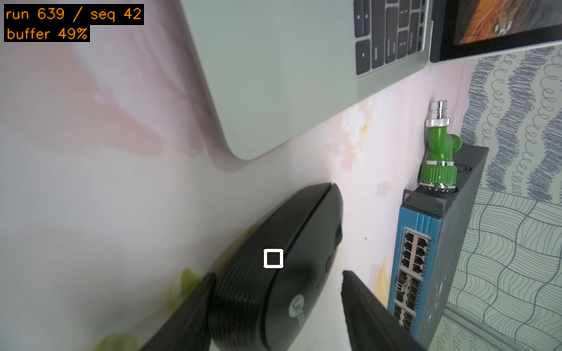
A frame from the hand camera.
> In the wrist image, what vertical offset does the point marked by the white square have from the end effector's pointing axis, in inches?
up: 0.8
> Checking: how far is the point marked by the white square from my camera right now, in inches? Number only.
3.2
